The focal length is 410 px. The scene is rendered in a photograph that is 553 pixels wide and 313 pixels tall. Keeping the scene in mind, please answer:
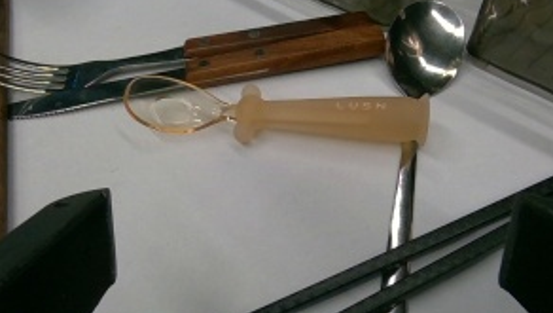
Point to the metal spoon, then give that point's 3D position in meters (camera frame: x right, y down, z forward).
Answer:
[423, 48], at (0.066, -0.048, 0.188)

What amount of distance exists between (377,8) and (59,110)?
0.168 m

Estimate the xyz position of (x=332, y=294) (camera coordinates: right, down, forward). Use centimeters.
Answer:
(1.8, 4.5, 13.3)

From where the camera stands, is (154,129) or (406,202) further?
(154,129)

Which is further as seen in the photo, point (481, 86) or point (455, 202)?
point (481, 86)

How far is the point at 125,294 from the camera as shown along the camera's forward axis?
136mm

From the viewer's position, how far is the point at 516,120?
17.8cm

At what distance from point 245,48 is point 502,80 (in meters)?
0.122

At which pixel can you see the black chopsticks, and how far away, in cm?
(396, 291), 13.1 cm

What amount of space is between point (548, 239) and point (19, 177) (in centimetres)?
18.9

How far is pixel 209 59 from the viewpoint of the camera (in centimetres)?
20.3

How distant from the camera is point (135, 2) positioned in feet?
0.866

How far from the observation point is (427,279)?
0.132 meters

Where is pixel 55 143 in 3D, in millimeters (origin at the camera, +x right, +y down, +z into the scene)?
(-101, -6, 186)

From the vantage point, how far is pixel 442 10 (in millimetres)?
194

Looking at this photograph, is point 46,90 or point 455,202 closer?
point 455,202

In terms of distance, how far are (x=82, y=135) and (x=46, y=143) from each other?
0.66 inches

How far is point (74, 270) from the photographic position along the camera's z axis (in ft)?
0.232

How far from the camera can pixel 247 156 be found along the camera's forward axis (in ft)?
0.567
